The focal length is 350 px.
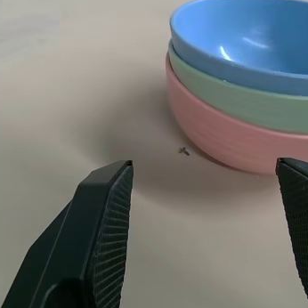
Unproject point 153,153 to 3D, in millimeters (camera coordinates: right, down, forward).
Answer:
(0, 0, 228)

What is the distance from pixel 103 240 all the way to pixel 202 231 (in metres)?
0.124

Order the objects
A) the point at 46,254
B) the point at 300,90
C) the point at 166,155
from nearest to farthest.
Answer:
the point at 46,254, the point at 300,90, the point at 166,155

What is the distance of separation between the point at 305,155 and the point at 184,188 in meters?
0.070

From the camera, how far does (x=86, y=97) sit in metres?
0.269

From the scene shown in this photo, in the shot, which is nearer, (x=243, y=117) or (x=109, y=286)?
(x=109, y=286)

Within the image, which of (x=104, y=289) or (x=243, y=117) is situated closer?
(x=104, y=289)

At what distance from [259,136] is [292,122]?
0.018 metres

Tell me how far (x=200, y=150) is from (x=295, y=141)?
0.070 m

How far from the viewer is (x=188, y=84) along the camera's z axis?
0.194 meters

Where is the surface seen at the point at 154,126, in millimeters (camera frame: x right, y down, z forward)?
(1, -20, 250)

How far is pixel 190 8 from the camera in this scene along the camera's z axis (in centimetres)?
22.9

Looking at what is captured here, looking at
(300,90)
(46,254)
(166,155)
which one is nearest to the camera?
(46,254)

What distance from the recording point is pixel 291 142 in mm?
179

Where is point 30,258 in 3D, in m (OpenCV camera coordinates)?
(-0.022, 0.019, 0.066)

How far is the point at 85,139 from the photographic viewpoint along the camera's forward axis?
0.232 meters

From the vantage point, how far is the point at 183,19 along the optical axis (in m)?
0.223

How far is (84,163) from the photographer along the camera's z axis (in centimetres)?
21.6

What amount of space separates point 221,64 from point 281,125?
4.3 centimetres

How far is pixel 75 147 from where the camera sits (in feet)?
0.742

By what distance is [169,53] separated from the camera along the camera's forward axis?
20.6 cm

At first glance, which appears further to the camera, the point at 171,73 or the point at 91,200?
the point at 171,73

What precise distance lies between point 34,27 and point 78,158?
0.201 m
